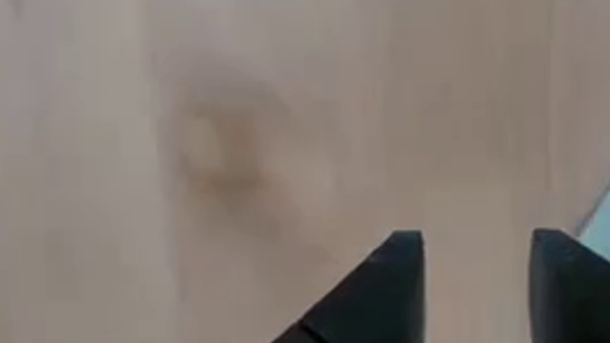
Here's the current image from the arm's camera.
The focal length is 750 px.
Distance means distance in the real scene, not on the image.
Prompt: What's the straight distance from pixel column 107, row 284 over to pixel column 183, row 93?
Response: Roughly 5.7 cm.

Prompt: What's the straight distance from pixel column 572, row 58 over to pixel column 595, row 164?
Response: Roughly 2.8 cm.

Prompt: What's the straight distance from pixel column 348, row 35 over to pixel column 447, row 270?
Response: Roughly 6.7 cm.

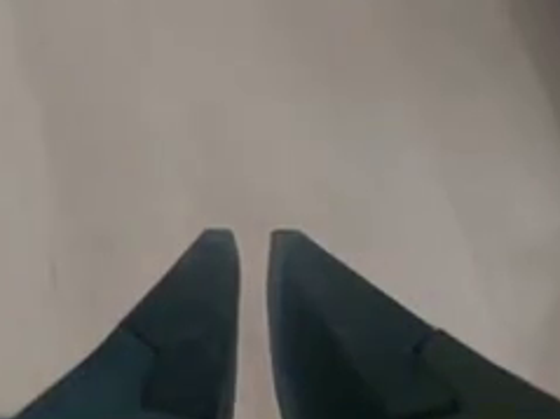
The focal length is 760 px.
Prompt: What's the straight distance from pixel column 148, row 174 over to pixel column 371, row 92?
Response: Roughly 9.2 cm.

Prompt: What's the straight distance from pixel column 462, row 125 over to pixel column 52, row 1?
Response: Roughly 17.0 cm.

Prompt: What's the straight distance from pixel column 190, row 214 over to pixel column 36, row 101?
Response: Roughly 7.8 cm.

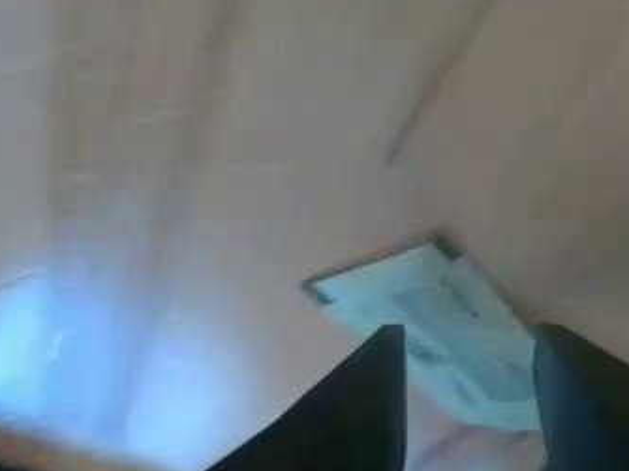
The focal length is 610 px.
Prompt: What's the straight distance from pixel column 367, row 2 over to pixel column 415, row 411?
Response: Roughly 10.4 cm.

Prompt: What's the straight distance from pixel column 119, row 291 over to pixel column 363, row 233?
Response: Roughly 6.4 cm.

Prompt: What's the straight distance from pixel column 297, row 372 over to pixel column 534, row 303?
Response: Roughly 6.4 cm.

